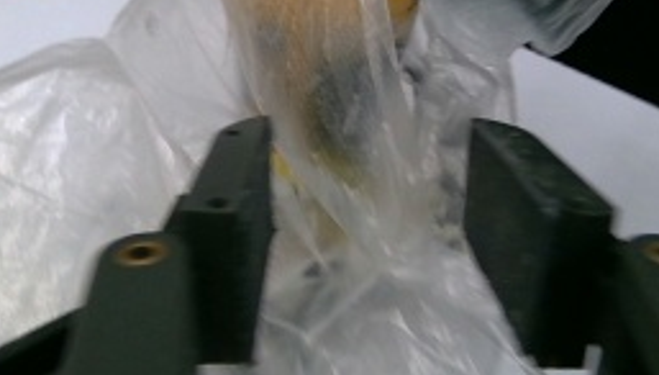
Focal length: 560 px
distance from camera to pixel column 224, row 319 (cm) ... 8.1
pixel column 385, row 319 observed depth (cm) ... 21.7
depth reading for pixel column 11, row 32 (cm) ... 33.8
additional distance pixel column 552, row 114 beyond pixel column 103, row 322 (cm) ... 27.2
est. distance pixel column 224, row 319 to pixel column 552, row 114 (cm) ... 30.0
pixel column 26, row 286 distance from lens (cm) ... 21.4
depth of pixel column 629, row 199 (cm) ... 28.9
